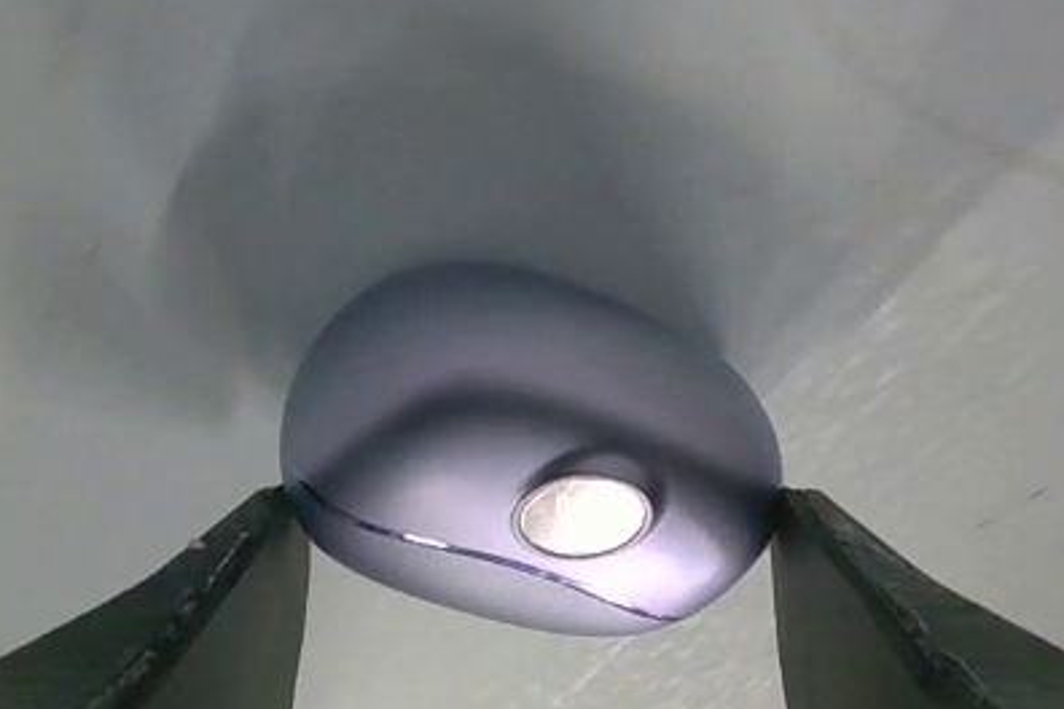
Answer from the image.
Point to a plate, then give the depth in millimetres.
Not found
